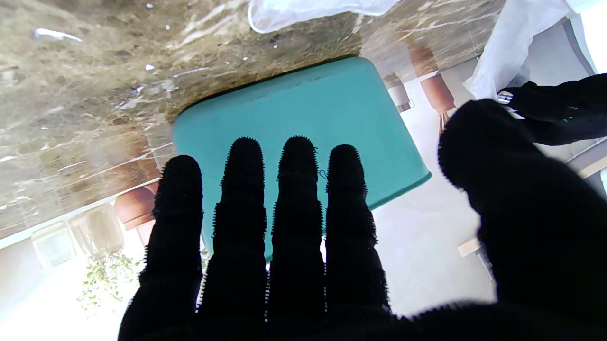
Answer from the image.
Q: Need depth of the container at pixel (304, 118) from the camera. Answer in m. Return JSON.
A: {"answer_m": 0.240}
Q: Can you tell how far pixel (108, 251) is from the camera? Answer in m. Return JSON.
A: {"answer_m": 0.521}
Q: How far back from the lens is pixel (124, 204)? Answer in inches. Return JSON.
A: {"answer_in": 21.0}
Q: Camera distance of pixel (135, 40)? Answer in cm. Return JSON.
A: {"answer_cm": 12.8}
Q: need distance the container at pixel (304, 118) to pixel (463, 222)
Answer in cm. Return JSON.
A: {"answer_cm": 63.0}
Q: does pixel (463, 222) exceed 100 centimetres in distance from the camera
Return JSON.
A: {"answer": false}
